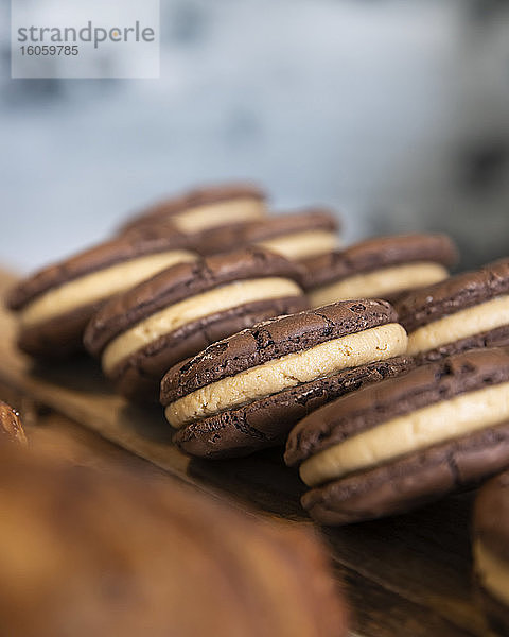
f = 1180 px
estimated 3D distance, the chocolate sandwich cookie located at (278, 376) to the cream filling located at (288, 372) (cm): 0.3
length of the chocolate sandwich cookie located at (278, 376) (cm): 5.7
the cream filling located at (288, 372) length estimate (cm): 5.8
